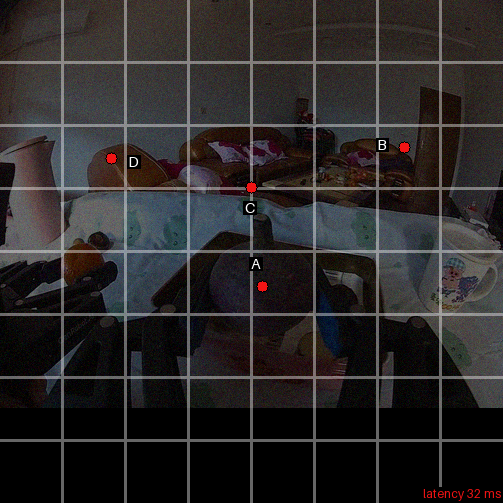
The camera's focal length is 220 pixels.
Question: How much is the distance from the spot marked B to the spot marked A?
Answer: ~4417 mm

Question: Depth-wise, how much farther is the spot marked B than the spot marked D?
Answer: The spot marked B sits 2102 mm further back.

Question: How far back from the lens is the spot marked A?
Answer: Estimated at 81 mm.

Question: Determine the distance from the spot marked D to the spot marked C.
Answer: They're about 1505 mm apart.

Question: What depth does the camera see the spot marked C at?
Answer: It's about 2342 mm away.

